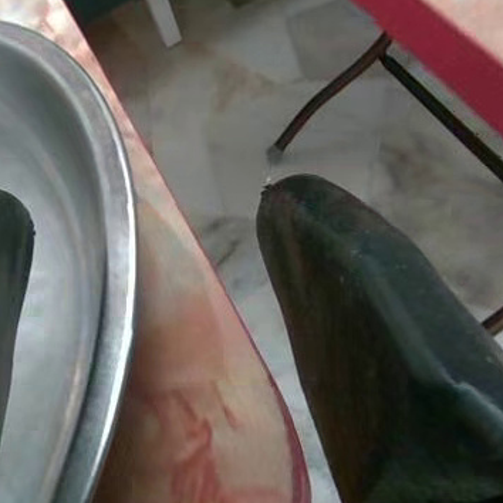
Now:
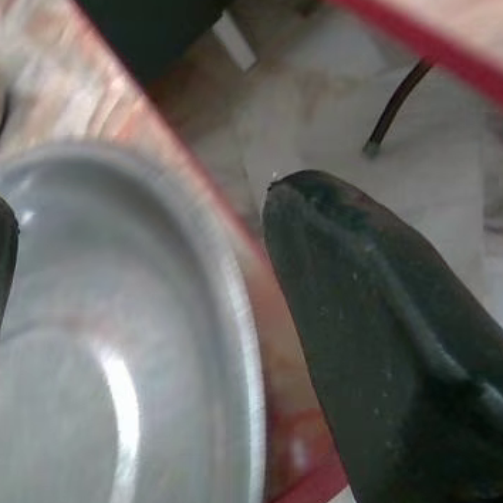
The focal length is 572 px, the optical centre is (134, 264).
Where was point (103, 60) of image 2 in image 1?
out of view
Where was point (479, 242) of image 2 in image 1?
hidden
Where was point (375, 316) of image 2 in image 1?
on the gripper
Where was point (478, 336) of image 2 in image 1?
on the gripper
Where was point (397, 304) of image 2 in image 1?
on the gripper
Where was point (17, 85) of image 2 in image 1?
out of view
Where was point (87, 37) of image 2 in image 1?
out of view
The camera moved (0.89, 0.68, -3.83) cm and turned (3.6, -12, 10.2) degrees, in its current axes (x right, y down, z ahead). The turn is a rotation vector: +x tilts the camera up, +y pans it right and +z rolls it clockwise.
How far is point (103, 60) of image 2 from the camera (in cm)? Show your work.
Same point in image 1: out of view, so can't triangulate
Estimated depth: about 26.3 cm
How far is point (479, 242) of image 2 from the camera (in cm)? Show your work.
Same point in image 1: hidden, so can't triangulate
Estimated depth: about 85.6 cm
